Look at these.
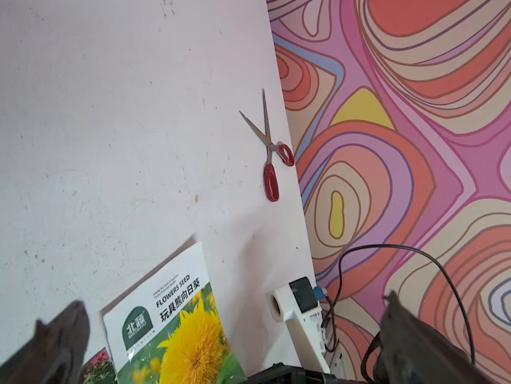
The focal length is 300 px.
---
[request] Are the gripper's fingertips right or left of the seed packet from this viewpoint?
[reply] Right
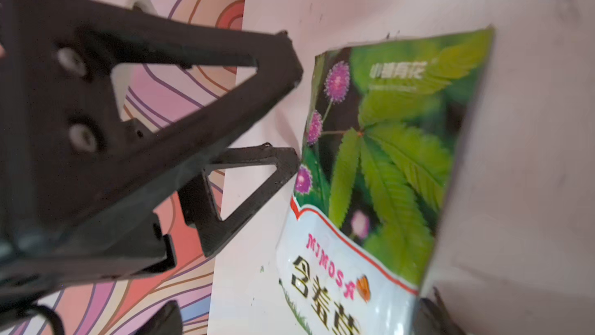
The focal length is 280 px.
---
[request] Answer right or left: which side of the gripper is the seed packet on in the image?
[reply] Right
